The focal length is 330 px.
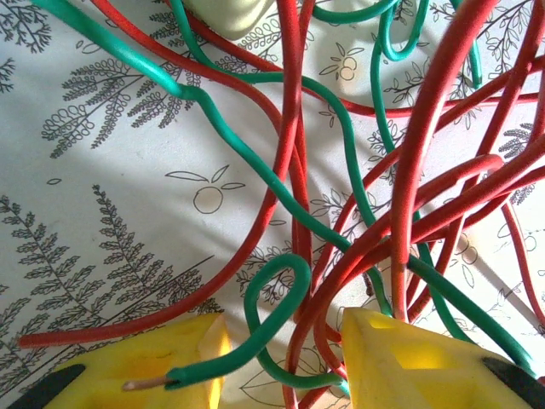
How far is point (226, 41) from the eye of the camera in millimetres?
102

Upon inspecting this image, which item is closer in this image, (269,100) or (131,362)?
(131,362)

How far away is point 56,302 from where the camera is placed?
0.085m

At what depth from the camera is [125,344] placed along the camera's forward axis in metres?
0.072

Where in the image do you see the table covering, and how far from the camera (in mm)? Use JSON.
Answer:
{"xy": [128, 213], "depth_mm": 91}

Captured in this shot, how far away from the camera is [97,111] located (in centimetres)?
9.2

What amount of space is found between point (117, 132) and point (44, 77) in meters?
0.024

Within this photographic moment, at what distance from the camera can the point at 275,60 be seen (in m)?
0.106

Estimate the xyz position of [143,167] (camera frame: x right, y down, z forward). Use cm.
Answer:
(-3.7, -1.1, 9.3)

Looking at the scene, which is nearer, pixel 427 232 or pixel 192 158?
pixel 427 232

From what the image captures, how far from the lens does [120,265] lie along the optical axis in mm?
89

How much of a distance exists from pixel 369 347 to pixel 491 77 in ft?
0.386

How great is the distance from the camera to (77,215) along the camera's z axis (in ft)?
0.289

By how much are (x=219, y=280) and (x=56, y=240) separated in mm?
44

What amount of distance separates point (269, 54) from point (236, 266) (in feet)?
0.221

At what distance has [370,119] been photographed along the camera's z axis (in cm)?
11.3

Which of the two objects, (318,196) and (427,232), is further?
(318,196)

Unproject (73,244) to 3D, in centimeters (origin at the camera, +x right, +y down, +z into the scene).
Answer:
(-5.4, 1.1, 8.7)
